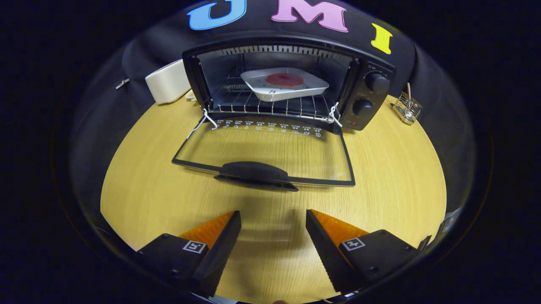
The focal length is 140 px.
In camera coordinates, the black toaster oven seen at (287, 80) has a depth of 21.4 cm.
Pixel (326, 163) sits 19.4 cm from the camera.
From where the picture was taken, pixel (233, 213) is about 13.8 cm away.
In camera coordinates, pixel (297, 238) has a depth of 14.3 cm.
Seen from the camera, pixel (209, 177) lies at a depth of 18.7 cm.
